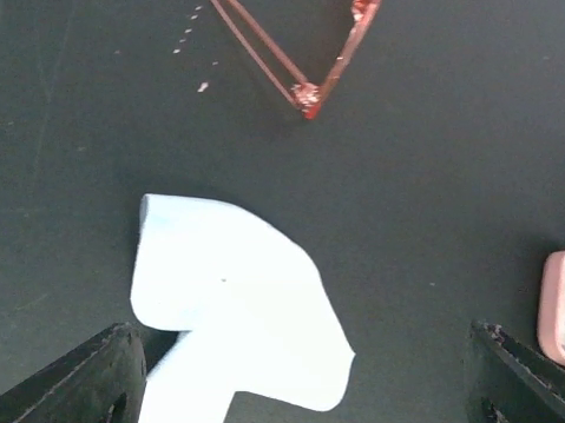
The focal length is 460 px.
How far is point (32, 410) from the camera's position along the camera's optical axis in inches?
2.44

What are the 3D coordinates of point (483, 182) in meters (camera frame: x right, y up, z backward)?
(0.124, 0.018, -0.280)

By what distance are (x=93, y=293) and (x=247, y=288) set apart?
0.060m

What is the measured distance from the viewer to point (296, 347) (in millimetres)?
208

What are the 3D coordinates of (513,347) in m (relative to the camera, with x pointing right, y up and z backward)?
(0.040, -0.023, -0.079)

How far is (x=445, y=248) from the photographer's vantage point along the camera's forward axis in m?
0.260

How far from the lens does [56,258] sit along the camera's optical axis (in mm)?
183

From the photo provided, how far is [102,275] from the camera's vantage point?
189mm

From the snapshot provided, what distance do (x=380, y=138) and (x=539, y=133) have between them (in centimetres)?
13.6

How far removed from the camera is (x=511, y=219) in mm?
284

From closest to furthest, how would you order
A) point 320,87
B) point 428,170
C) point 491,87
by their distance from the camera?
1. point 320,87
2. point 428,170
3. point 491,87

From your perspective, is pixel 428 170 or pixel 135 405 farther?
pixel 428 170

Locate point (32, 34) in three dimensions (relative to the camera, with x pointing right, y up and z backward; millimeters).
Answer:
(-104, 74, -192)

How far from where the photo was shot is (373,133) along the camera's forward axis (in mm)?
253

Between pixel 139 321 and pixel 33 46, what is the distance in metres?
0.121

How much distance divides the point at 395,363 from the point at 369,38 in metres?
0.180

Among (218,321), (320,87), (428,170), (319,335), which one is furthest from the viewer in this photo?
(428,170)

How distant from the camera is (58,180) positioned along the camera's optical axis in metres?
0.187

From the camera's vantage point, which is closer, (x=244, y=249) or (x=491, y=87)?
(x=244, y=249)

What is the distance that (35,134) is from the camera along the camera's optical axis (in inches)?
7.36

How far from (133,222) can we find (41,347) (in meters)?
0.057

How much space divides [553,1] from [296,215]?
290mm
